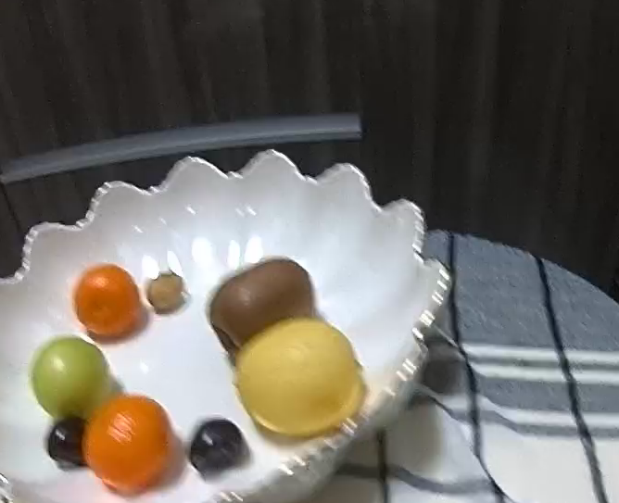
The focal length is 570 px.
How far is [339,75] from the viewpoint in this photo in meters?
0.733

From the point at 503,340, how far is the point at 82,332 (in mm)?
273

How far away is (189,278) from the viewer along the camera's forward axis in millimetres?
398

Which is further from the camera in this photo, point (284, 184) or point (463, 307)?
point (284, 184)

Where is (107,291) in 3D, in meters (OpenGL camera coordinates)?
(-0.127, -0.021, -0.345)

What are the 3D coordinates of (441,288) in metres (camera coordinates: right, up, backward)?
(0.063, -0.017, -0.267)

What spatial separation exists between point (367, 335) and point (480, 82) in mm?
520

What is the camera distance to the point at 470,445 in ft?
0.882

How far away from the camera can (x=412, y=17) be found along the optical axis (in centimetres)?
67.6

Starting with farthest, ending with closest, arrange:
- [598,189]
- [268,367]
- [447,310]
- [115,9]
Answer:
[598,189] → [115,9] → [447,310] → [268,367]

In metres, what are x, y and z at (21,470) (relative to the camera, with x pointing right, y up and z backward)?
(-0.150, -0.102, -0.250)

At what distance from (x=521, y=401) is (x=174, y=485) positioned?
190 millimetres

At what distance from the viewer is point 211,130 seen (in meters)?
0.793

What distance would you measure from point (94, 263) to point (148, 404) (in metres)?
0.157

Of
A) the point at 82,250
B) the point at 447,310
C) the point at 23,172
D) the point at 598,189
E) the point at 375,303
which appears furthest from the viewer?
the point at 23,172

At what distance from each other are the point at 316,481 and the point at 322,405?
0.040m

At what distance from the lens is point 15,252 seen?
93.6 cm

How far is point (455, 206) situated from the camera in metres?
0.831

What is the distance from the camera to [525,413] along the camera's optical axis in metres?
0.283

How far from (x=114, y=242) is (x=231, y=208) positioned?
8.7cm

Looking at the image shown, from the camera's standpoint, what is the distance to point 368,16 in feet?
2.239

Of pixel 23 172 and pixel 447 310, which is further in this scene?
pixel 23 172

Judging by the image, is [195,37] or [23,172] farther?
[23,172]
